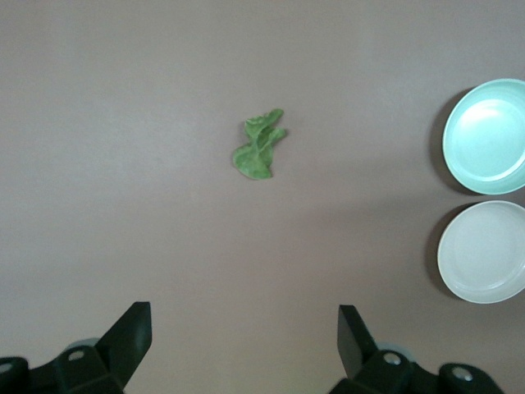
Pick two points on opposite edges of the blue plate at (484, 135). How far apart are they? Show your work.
Physical size ≈ 19.1 cm
Edge pixels: (483, 84), (483, 193)
Apparent size = 193 − 84 = 109 px
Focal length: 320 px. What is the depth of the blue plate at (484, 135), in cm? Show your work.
Depth = focal length × physical size ÷ apparent size = 320 × 19.1 ÷ 109 = 56.1 cm
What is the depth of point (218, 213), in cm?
58.9
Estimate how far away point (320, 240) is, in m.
0.599
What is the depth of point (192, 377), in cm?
63.7
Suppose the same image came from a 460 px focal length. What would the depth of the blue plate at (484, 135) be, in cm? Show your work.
Depth = focal length × physical size ÷ apparent size = 460 × 19.1 ÷ 109 = 80.6 cm
